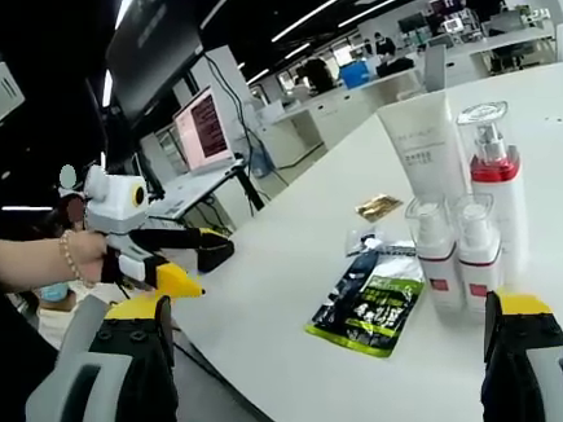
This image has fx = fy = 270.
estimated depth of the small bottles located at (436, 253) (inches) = 6.8
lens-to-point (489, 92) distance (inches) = 23.8
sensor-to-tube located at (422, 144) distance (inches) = 7.3
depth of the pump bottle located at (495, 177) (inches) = 5.8
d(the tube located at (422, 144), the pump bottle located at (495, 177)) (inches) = 2.5
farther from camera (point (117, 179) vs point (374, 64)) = point (374, 64)
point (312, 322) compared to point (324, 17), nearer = point (312, 322)
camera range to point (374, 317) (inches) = 10.2
